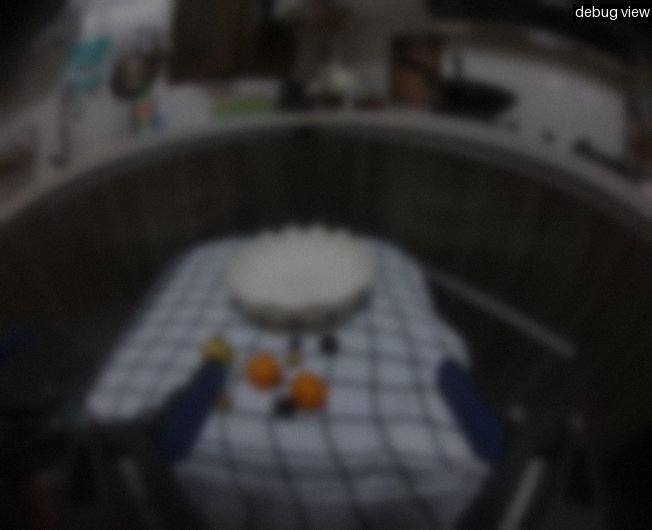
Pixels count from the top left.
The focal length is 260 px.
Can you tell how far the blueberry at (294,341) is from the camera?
Approx. 36.2 cm
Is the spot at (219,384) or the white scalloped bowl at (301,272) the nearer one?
The spot at (219,384)
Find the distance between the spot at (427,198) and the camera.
Approx. 57.8 cm
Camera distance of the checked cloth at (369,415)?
Approx. 26.4 cm
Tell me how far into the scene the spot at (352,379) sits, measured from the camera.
Approx. 31.4 cm
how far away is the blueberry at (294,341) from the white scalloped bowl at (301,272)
Approx. 19.7 cm
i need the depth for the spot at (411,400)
Approx. 26.5 cm
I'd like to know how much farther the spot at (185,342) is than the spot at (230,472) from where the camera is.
Approx. 16.6 cm
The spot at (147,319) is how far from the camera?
Approx. 40.0 cm
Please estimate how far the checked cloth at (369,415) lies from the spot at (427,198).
Approx. 50.3 cm
